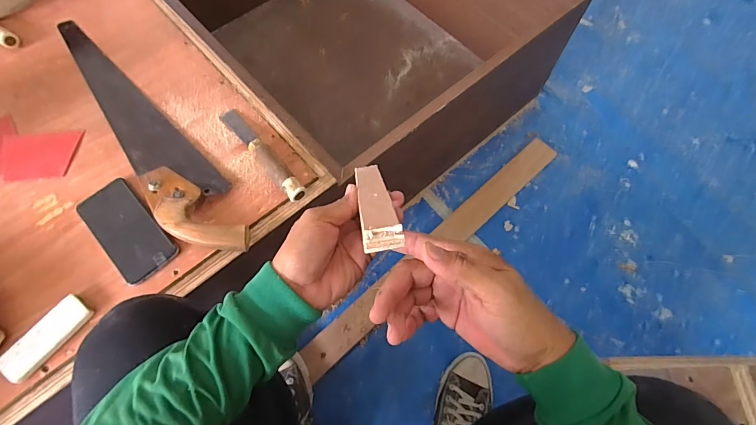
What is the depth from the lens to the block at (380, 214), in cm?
38.7
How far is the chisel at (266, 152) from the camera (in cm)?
56.6
